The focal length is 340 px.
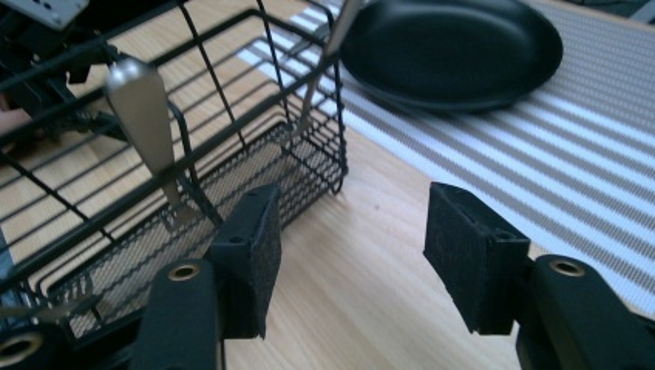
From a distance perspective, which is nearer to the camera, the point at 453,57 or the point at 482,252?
the point at 482,252

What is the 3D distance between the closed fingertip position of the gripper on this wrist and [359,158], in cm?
18.2

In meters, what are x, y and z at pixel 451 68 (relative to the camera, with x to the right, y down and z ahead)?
(0.125, -0.117, 0.335)

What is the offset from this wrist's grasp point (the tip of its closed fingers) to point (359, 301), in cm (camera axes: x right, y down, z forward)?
(1.2, 7.1, 10.9)

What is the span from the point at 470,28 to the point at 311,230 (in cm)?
29.1

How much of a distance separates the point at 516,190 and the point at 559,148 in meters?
0.06

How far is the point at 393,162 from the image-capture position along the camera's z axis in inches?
11.19

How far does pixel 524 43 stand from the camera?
0.34 meters

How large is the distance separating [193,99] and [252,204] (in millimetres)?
323

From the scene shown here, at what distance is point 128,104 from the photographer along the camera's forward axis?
121 mm

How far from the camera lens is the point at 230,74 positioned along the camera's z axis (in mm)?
384

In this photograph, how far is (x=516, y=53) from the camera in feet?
1.09

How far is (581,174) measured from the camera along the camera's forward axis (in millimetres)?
258

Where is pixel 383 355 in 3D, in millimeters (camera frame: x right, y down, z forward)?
(34, 103, 201)

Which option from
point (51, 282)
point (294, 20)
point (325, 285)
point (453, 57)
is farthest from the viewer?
point (294, 20)

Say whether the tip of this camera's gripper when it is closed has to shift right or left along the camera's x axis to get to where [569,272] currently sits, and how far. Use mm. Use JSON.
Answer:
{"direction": "right", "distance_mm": 37}

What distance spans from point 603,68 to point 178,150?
1.376ft

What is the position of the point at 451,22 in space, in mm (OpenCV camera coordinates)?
(141, -184, 377)

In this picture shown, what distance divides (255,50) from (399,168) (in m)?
0.25

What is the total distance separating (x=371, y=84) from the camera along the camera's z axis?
12.08 inches

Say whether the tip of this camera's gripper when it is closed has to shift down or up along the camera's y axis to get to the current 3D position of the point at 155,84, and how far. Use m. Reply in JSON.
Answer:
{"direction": "up", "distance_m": 0.044}

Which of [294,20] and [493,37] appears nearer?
[493,37]

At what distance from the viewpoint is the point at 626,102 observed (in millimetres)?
295

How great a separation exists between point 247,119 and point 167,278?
0.10 metres

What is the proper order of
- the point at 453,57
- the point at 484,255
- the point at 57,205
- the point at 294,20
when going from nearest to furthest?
the point at 484,255 → the point at 57,205 → the point at 453,57 → the point at 294,20

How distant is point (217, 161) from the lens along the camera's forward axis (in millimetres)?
308

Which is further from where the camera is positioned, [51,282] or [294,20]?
[294,20]
